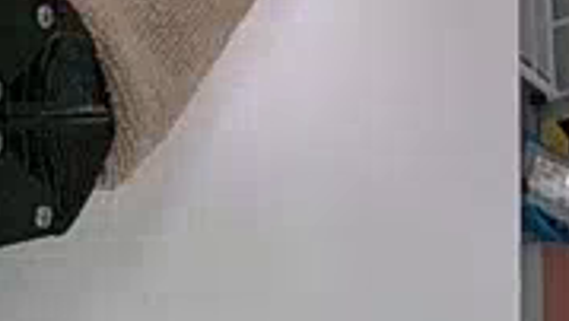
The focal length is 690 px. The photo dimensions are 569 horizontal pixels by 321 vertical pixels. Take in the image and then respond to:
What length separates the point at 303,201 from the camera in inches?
12.09

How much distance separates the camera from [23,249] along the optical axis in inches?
8.91

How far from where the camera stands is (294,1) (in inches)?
12.81

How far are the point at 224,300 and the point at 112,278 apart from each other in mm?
47

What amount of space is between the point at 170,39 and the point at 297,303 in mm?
121

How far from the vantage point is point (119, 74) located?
0.746ft

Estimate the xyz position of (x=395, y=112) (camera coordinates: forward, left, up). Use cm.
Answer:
(35.8, -5.9, 2.5)

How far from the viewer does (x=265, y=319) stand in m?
0.282

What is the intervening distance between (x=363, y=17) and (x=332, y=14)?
0.024 metres

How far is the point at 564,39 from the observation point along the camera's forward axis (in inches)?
84.84

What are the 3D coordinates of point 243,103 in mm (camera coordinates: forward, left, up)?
(295, 17, 25)

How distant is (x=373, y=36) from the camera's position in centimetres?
35.8

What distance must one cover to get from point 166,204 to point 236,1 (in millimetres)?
86

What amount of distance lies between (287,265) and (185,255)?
0.164 feet

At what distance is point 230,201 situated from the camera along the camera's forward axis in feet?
0.923

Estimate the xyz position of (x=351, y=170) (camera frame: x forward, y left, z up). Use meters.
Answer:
(0.330, -0.032, -0.004)

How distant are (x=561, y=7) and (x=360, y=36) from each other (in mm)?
2143

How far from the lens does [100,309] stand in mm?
239
